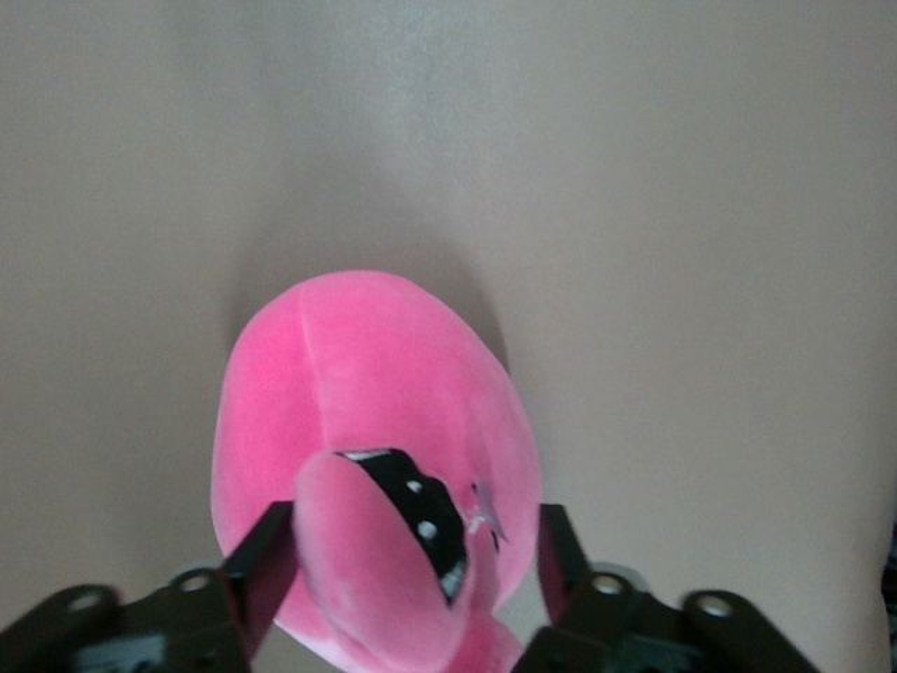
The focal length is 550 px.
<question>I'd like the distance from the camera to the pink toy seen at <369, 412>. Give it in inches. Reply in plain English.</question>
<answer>The pink toy seen at <369, 412> lies at roughly 6.8 in from the camera.</answer>
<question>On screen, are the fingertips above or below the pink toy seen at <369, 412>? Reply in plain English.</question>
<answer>The fingertips appear below the pink toy seen at <369, 412> in the frame.</answer>
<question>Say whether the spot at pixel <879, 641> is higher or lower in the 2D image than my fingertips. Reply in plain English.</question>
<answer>In the 2D image, the spot at pixel <879, 641> appears lower than the fingertips.</answer>
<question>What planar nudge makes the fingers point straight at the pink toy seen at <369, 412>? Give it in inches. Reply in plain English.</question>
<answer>Lining the jaws up with the pink toy seen at <369, 412> requires a translation of 0.6 in to the left and 1.5 in up.</answer>
